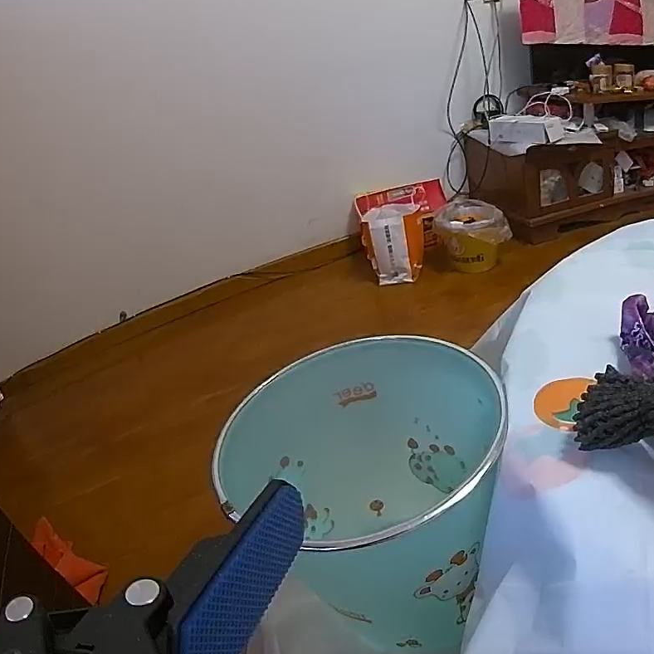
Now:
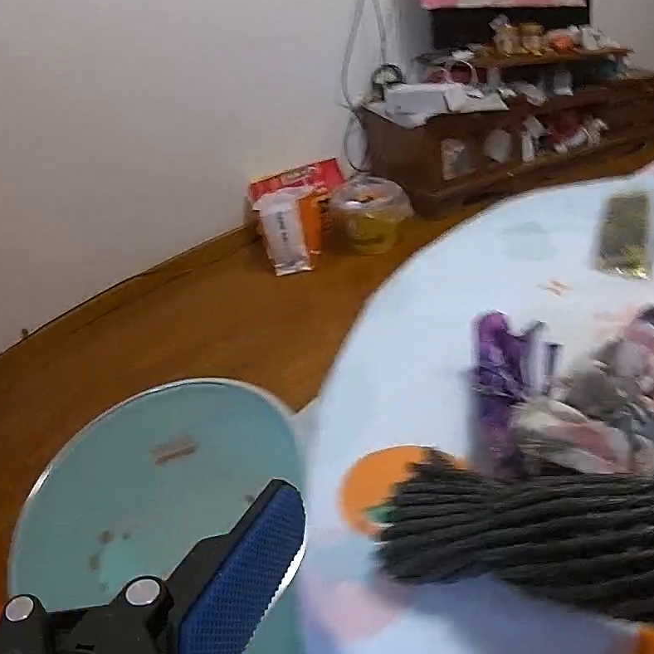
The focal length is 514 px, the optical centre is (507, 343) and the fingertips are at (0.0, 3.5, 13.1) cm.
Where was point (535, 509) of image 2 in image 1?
out of view
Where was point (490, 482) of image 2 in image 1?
[648, 383]
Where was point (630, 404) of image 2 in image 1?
out of view
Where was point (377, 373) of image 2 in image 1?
[546, 336]
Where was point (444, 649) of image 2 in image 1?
[612, 490]
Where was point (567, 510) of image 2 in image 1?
out of view
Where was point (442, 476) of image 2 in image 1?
[617, 380]
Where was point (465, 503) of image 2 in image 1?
[635, 391]
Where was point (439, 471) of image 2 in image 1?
[614, 378]
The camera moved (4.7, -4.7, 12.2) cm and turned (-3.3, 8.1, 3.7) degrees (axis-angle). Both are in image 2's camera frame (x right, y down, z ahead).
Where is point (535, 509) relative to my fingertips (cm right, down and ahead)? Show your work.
Same point in image 1: out of view, so can't triangulate
Depth by eye ~ 14.5 cm
Right of the camera ~ 0.8 cm
Down from the camera ~ 4.9 cm
From the fingertips = (right, down, depth) - fingertips = (0.8, 4.9, 14.5) - (0.0, 3.5, 13.1) = (0.8, 1.4, 1.4) cm
Between the fingers? maybe
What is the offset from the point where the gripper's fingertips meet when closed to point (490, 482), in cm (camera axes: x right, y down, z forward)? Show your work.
Same point in image 1: (648, 383)
Lens distortion: small
Corrected for the turn = (648, 383) rotated by (3.3, -8.1, -3.7) degrees = (573, 346)
Disparity in y = 346 - 482 = -136 px
Pixels from centre = 346 - 343 = 3 px
Depth = (focal length * move down - pixels from centre * move ahead) / disparity = (514 * (-4.7) - 3 * 12.2) / (-136) = (-2415.8 - 36.6) / (-136) = -2452.4 / (-136) = 18.0 cm
Right of the camera = (x - centre x) * depth / focal length = (490 - 507) * 18.0 / 514 = -0.6 cm
Down from the camera = (y - centre y) * depth / focal length = (482 - 343) * 18.0 / 514 = 4.9 cm
From the fingertips = (right, down, depth) - fingertips = (-0.6, 4.9, 18.0) - (0.0, 3.5, 13.1) = (-0.6, 1.4, 4.9) cm
Between the fingers? no
